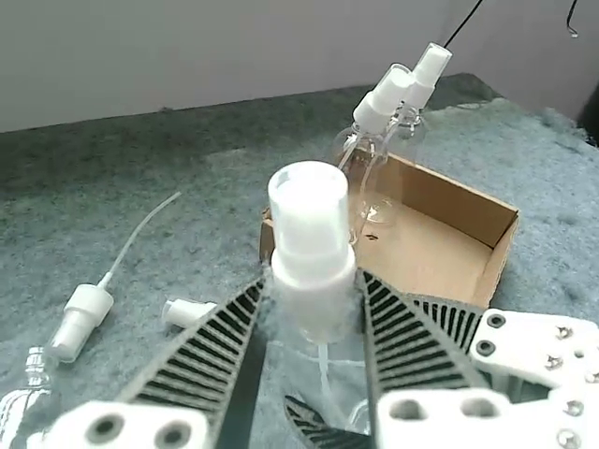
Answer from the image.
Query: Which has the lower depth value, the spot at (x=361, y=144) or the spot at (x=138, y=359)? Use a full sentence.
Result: The spot at (x=361, y=144) and the spot at (x=138, y=359) differ in depth, and the closer of them is the spot at (x=138, y=359).
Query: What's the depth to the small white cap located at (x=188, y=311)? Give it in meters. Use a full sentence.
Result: From the lens, the small white cap located at (x=188, y=311) is about 0.256 m away.
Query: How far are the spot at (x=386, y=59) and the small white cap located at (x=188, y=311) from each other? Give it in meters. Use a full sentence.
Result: The small white cap located at (x=188, y=311) lies at a distance from the spot at (x=386, y=59) of about 0.486 m.
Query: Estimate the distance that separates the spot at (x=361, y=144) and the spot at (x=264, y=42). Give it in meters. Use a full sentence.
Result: As the crow flies, the spot at (x=361, y=144) to the spot at (x=264, y=42) is 0.257 m.
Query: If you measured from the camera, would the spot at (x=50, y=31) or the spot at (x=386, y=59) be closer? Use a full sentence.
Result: From the camera's viewpoint, the closer of the spot at (x=50, y=31) and the spot at (x=386, y=59) is the spot at (x=50, y=31).
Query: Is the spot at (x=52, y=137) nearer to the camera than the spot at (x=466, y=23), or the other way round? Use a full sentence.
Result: In the comparison between the spot at (x=466, y=23) and the spot at (x=52, y=137), the closer to the camera is the spot at (x=52, y=137).
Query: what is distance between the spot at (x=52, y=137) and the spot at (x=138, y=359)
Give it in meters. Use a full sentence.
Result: Between the spot at (x=52, y=137) and the spot at (x=138, y=359), the distance is 0.260 m.
